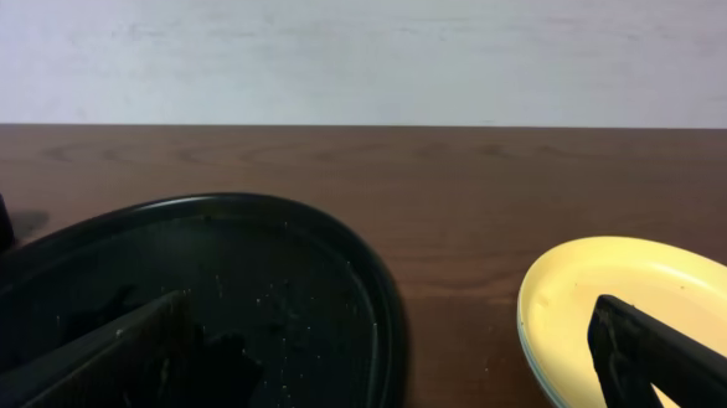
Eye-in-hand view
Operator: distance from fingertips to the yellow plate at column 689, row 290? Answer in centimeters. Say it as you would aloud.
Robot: thirty-two centimetres
